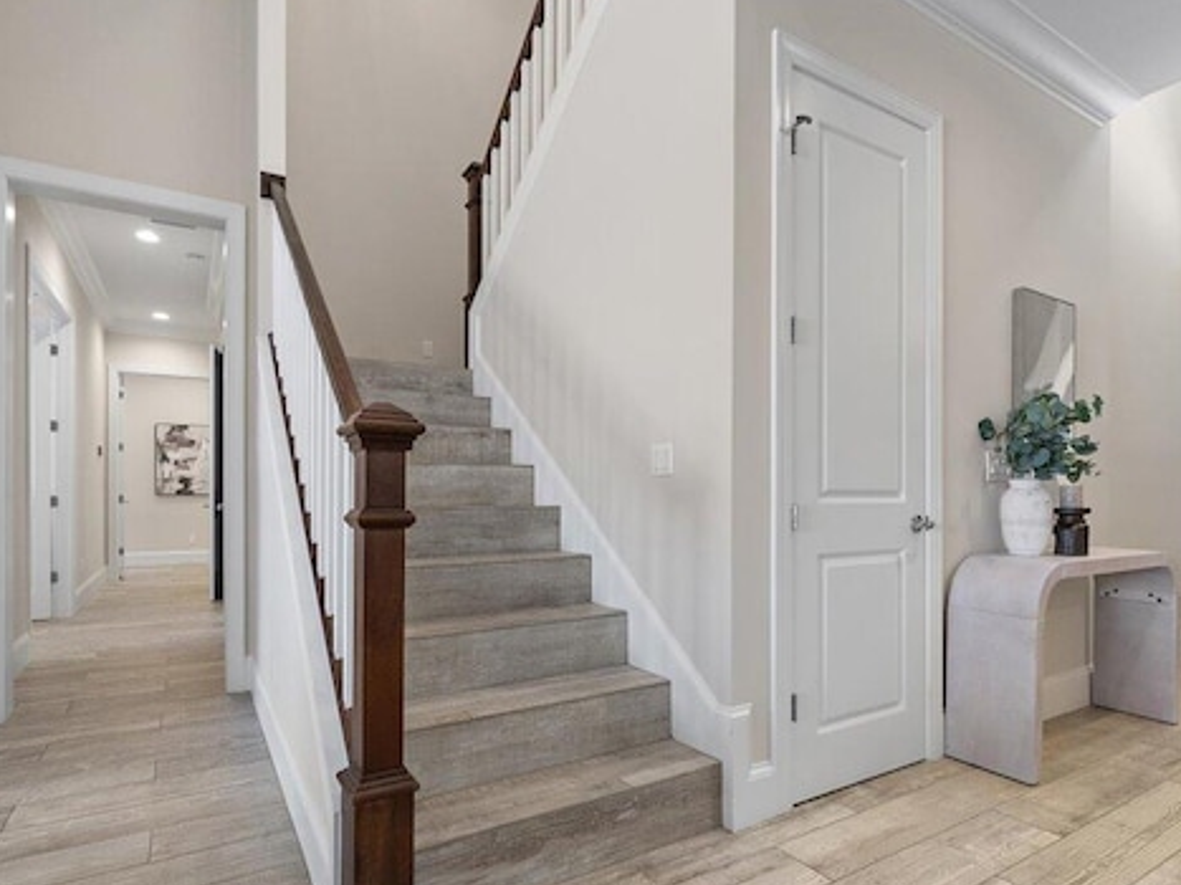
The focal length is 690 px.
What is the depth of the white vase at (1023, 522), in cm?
270.3
